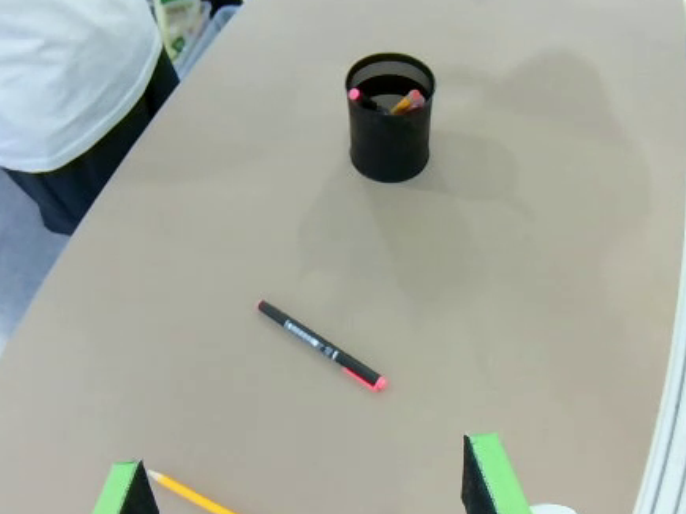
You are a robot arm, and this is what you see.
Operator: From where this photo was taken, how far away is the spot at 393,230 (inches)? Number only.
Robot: 21.5
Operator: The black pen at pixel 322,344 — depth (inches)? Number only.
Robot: 19.1
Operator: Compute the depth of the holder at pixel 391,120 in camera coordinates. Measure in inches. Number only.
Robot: 19.6
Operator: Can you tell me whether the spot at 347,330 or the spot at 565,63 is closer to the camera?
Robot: spot at 347,330
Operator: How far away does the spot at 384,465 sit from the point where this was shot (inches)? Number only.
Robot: 17.3
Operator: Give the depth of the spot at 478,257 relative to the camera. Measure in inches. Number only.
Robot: 20.8
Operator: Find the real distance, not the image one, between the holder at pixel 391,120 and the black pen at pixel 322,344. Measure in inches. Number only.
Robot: 8.1
